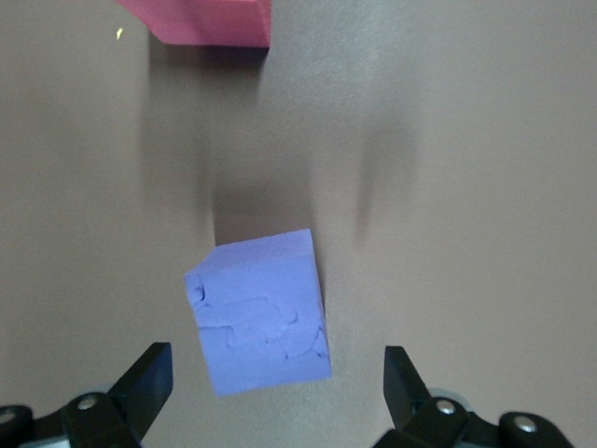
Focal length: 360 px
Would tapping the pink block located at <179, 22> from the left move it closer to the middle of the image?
Yes.
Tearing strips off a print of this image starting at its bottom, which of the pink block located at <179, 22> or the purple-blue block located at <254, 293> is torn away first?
The purple-blue block.
